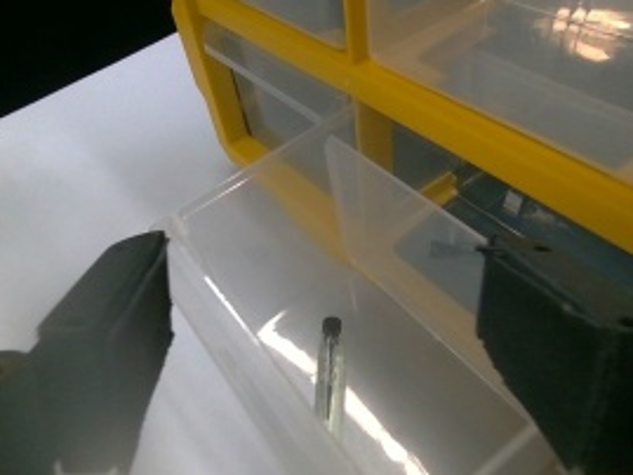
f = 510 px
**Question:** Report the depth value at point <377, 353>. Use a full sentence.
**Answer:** The distance from the camera to point <377, 353> is 23.8 cm.

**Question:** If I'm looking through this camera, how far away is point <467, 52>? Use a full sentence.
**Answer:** From where the picture was taken, point <467, 52> is about 15.1 cm away.

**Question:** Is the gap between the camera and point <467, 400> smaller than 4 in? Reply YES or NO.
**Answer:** NO.

